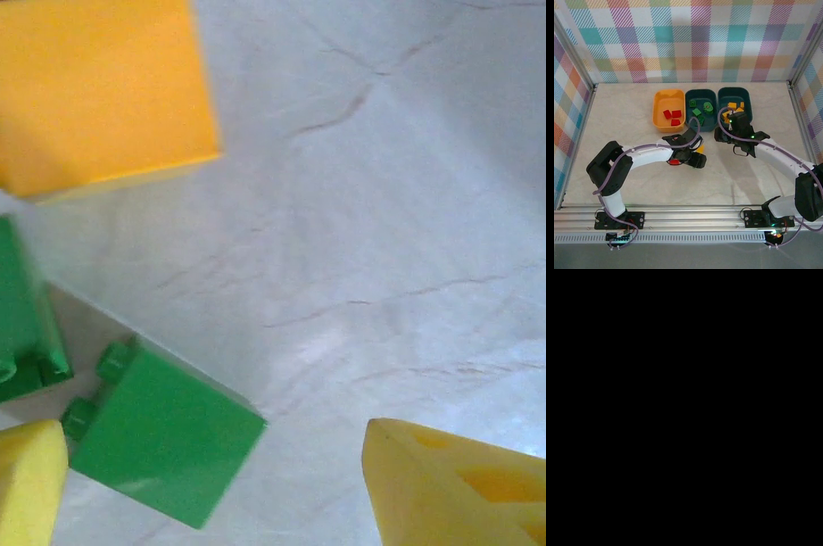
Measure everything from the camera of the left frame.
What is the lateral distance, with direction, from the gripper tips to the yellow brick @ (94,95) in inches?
For the yellow brick @ (94,95): 0.8 inches left.
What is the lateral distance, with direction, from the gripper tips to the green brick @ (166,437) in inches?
For the green brick @ (166,437): 0.4 inches left.
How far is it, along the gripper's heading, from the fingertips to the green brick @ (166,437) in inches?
0.3 inches.
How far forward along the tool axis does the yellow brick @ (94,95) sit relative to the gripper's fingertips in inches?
Estimated 0.6 inches.
